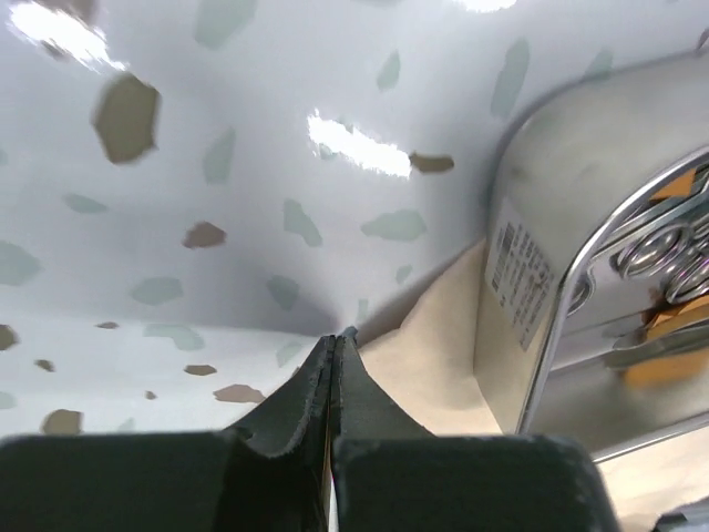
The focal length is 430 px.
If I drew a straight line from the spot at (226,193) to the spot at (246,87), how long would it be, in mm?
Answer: ~27 millimetres
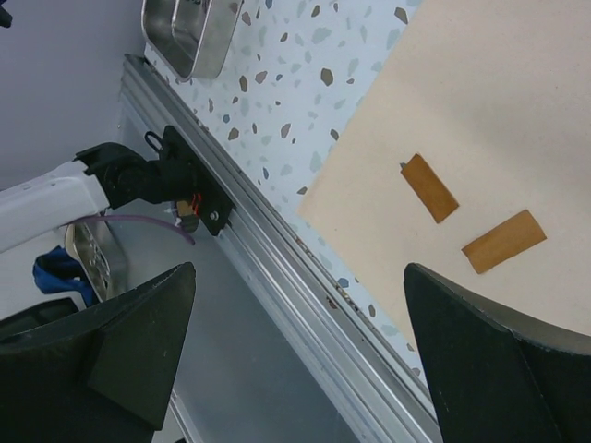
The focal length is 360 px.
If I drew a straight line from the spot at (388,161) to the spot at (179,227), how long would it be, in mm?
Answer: ~413 millimetres
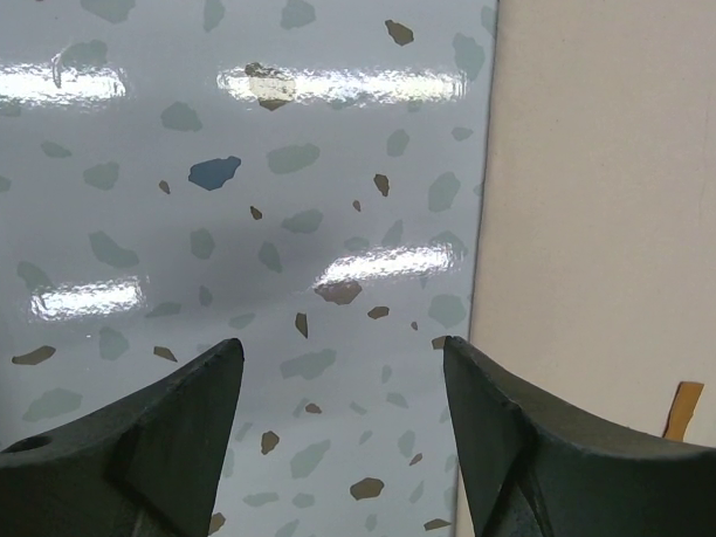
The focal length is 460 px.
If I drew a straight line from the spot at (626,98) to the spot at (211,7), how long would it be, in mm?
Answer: ~192 millimetres
